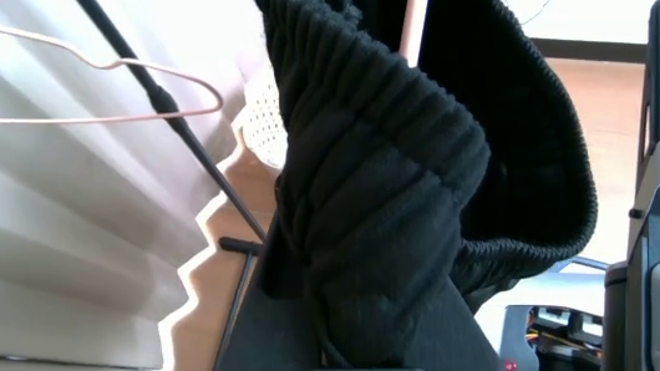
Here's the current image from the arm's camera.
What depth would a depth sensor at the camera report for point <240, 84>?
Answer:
5.2 ft.
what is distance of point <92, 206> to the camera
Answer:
3.1 ft.
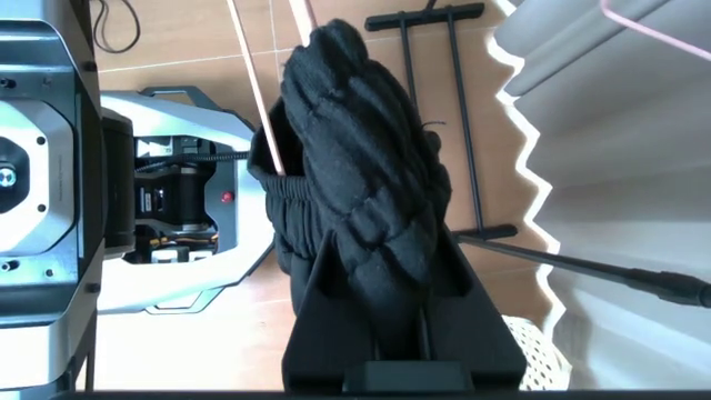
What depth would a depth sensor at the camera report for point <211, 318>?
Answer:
4.0 ft.
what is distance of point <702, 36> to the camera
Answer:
2.1 ft.
